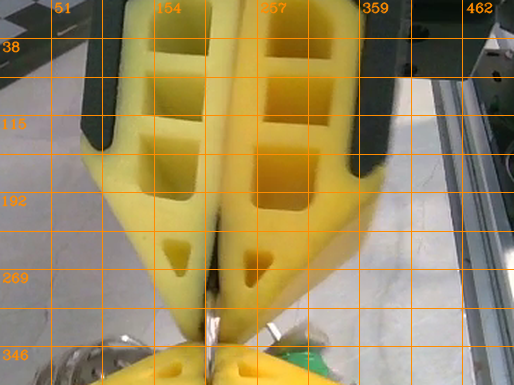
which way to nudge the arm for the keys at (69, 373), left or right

Left, judging by the image.

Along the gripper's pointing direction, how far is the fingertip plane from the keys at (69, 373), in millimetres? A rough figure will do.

About 142 mm.

